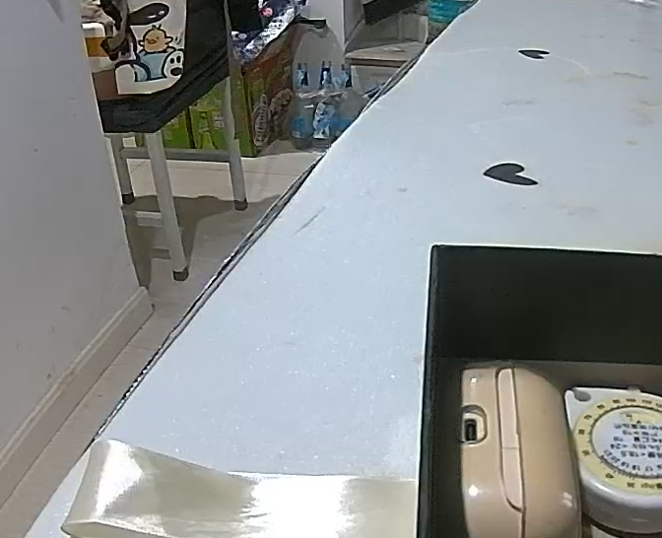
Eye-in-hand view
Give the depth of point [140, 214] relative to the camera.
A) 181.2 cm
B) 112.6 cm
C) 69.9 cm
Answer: A
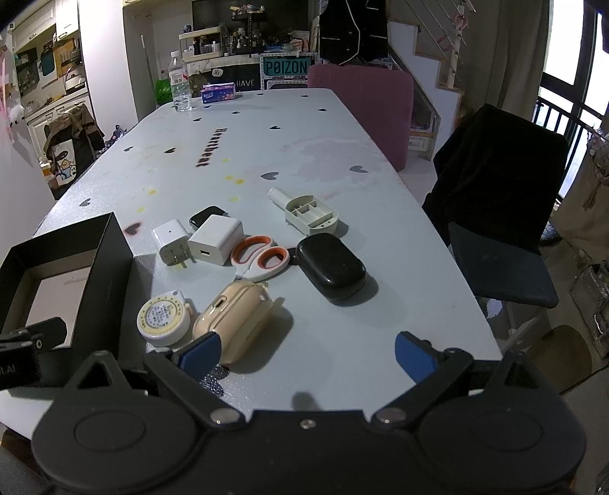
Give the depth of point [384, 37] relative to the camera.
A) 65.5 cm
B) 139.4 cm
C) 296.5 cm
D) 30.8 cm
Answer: B
